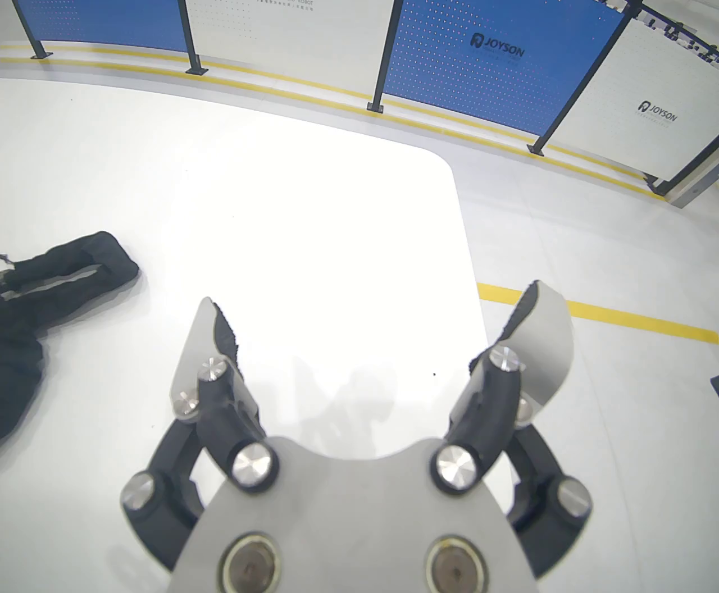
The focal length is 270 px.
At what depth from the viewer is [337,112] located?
81.39 inches

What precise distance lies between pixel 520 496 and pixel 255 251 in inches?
10.19

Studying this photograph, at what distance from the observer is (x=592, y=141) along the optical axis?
2121 mm

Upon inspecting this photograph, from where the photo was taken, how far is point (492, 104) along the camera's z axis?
2078 mm

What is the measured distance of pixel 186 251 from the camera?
0.822 ft

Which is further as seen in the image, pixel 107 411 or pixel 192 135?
pixel 192 135

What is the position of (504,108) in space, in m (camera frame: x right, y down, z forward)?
(1.165, -1.411, 2.081)

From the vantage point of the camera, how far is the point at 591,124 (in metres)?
2.02

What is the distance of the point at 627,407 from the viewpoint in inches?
43.40

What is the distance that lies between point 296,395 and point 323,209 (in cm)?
19.9

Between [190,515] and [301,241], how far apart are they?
0.24 meters

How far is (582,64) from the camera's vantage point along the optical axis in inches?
67.95

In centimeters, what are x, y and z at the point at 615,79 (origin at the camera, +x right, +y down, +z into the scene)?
(184.2, -147.9, 174.1)

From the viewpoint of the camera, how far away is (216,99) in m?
1.89

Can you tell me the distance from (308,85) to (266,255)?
252.9 cm

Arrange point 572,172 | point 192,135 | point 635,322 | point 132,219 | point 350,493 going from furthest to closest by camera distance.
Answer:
point 572,172
point 635,322
point 192,135
point 132,219
point 350,493

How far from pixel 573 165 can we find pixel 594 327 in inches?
63.94

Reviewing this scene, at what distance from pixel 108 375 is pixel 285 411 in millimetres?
132

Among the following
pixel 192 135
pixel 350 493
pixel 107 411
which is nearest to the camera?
pixel 350 493

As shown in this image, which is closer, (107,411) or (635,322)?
(107,411)

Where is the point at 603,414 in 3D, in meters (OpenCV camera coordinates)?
(1.033, 0.549, 1.071)

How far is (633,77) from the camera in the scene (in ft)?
5.57

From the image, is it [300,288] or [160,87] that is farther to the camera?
[160,87]
